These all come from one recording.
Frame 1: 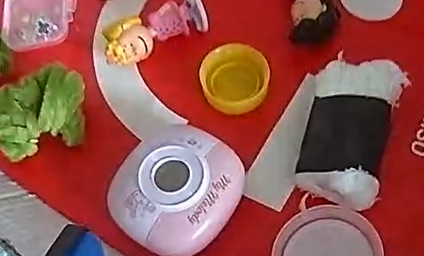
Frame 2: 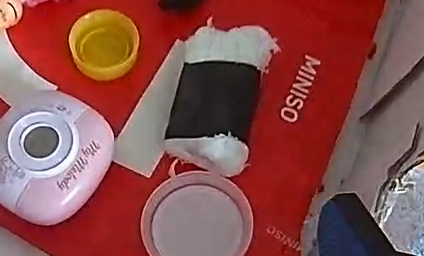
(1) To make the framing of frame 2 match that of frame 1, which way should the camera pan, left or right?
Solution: Left.
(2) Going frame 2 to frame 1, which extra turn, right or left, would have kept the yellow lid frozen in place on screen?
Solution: Right.
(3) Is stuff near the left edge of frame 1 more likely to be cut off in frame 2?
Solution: Yes.
